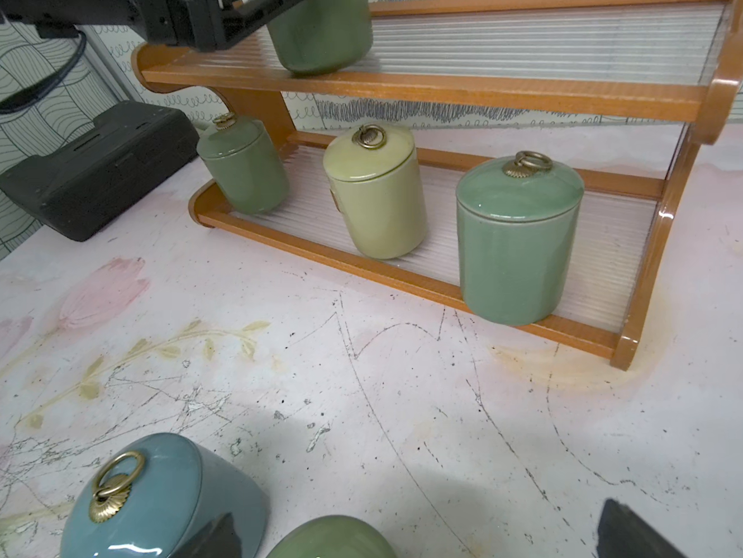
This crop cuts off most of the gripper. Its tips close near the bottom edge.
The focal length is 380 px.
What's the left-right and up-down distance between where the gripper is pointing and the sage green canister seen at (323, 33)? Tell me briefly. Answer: About 2.6 in left and 5.3 in up.
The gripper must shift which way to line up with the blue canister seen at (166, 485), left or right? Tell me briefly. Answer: Confirmed: left.
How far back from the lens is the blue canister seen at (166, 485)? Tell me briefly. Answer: Roughly 7.6 in.
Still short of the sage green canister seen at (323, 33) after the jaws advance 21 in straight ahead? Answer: no
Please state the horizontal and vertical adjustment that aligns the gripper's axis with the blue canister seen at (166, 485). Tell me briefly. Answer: Go 5.1 in left and 2.8 in down.
